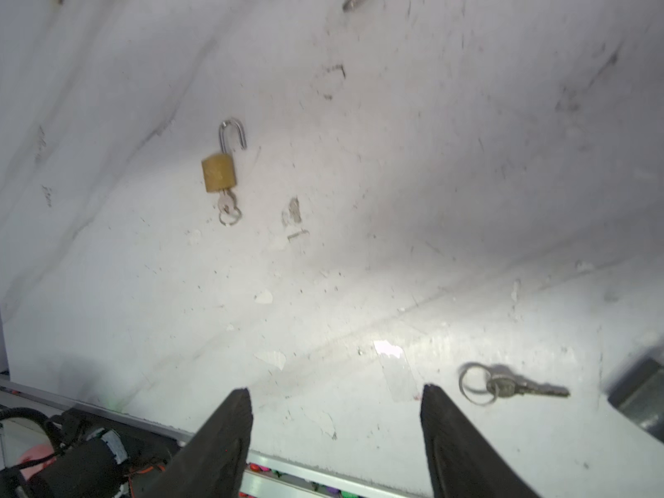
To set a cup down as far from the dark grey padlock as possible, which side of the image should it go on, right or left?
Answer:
left
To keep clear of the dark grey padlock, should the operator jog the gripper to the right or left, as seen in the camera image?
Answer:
left
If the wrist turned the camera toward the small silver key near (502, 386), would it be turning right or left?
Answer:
right
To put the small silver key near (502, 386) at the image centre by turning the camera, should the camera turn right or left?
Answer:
right
